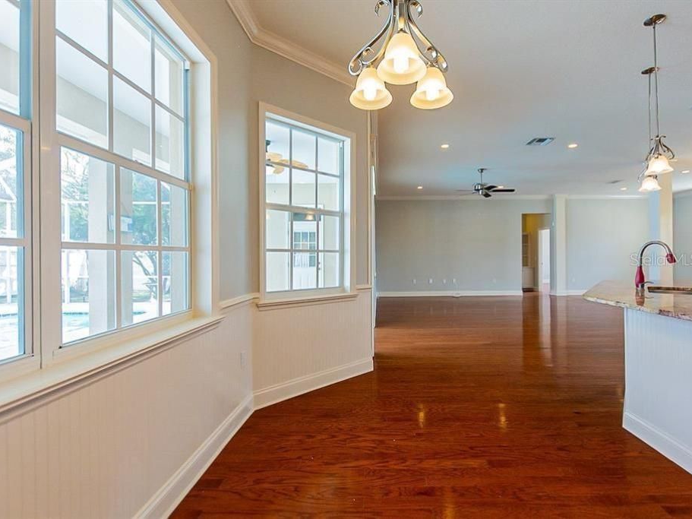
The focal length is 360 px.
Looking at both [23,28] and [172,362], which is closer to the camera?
[23,28]

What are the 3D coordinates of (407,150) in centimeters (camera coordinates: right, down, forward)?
(97, -172, 570)

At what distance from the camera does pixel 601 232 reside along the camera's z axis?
10.3 m

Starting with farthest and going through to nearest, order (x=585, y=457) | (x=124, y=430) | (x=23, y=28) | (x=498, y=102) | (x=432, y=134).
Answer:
(x=432, y=134)
(x=498, y=102)
(x=585, y=457)
(x=124, y=430)
(x=23, y=28)

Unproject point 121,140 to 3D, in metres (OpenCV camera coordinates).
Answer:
(-0.96, -0.51, 1.53)

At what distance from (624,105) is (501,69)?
6.03 feet

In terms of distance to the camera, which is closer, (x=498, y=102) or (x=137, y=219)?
(x=137, y=219)

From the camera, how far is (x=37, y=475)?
1.04 metres

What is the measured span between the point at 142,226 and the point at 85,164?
1.23 feet

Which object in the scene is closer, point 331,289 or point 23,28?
point 23,28

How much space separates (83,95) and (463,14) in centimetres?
234

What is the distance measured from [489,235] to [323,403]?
8.79m

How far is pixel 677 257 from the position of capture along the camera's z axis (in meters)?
9.77

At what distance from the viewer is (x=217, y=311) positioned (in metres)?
2.10

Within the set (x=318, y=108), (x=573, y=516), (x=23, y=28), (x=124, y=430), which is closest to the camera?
(x=23, y=28)

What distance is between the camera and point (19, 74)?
1078mm

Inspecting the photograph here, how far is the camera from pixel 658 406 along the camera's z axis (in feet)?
7.17

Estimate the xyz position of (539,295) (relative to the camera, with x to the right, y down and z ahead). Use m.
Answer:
(5.41, 1.02, 10.08)

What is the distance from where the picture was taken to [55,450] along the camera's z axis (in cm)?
110

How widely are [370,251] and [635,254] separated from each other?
10.1 meters

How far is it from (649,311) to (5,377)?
2.67 m

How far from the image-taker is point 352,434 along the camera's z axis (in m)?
2.39

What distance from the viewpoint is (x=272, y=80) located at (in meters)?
2.81
